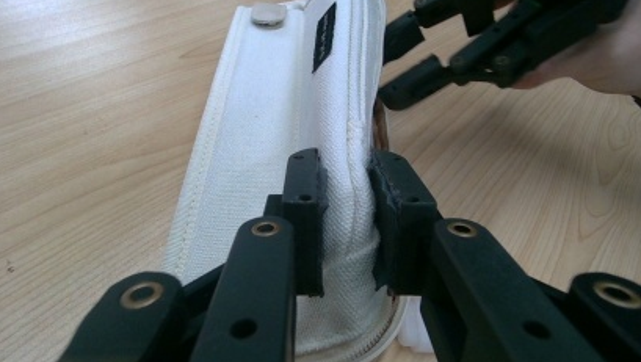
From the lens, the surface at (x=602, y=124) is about 32.3cm away.
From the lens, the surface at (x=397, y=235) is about 8.5cm away.
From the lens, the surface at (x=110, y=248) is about 16.3cm away.
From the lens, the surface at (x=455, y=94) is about 29.4cm away.
